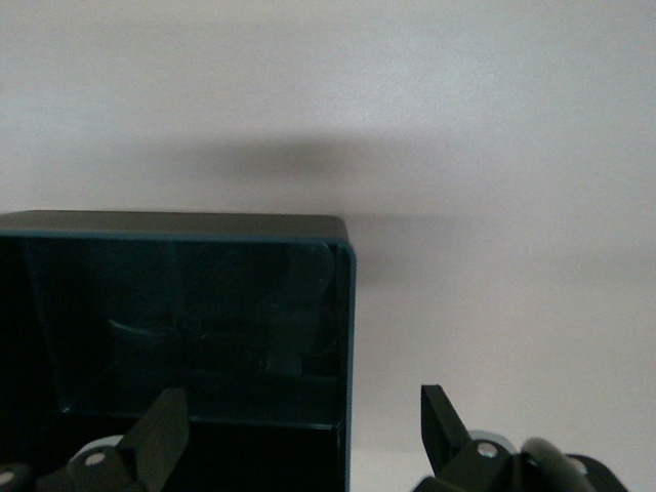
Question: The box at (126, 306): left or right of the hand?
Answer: Left.

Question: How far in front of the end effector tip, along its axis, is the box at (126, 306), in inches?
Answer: About 8.5 inches.

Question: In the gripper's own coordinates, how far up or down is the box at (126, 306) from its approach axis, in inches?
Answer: 0.9 inches down.

